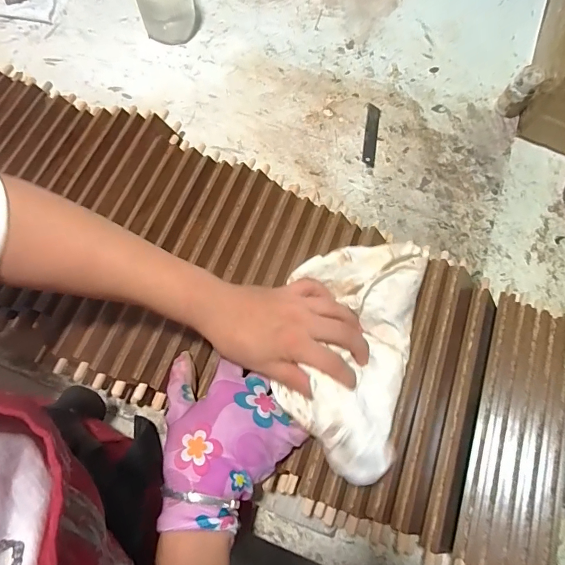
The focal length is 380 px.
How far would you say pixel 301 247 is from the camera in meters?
0.409

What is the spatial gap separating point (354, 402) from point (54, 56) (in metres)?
0.612

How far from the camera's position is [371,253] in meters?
0.356

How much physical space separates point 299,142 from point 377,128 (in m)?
0.109

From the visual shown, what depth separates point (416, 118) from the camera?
1.717 feet

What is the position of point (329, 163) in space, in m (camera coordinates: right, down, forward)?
(0.062, -0.156, 0.493)

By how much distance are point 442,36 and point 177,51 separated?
15.71 inches

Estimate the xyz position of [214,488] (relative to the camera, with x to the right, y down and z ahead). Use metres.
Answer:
(-0.052, 0.158, 0.292)

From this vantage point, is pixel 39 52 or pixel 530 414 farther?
pixel 39 52

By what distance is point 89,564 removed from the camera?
19.7 centimetres

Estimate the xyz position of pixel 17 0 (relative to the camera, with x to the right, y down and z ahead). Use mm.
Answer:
(-391, -416, 552)

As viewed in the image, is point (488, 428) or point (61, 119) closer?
point (488, 428)

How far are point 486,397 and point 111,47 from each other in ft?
2.174

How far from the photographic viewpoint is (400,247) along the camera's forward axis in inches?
14.21

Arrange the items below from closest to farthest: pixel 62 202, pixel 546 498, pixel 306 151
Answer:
pixel 62 202
pixel 546 498
pixel 306 151

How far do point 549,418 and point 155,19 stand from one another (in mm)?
699

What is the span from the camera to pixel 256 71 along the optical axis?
1.759 ft

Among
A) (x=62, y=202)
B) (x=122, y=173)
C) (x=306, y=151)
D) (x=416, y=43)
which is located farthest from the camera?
(x=416, y=43)

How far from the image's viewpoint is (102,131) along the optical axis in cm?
44.6

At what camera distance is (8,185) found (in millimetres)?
278

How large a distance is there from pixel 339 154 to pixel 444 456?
0.370 m

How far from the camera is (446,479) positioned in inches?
14.14

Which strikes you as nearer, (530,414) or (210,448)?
(210,448)
